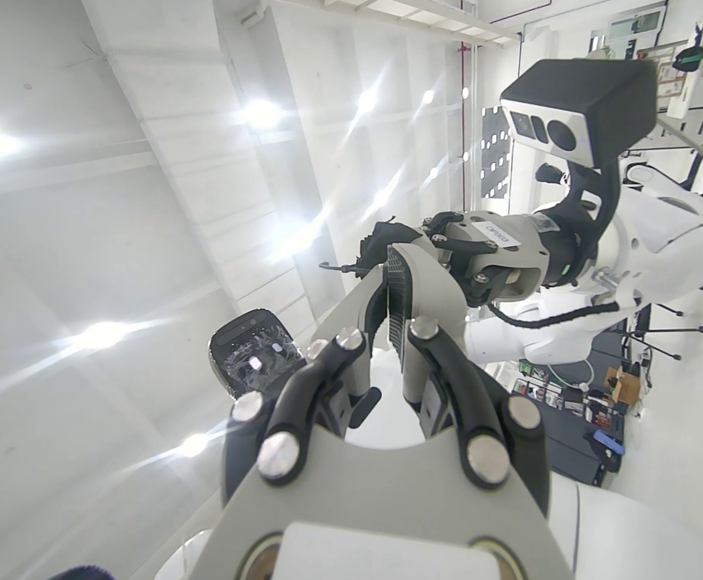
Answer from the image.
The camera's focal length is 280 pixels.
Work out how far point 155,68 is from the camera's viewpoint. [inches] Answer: approximately 79.5 inches
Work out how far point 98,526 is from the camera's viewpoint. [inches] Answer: approximately 112.7 inches
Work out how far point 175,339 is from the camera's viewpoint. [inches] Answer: approximately 118.6 inches
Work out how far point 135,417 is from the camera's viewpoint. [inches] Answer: approximately 115.7 inches
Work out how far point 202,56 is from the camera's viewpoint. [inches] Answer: approximately 87.4 inches
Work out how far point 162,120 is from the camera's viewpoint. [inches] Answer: approximately 84.9 inches
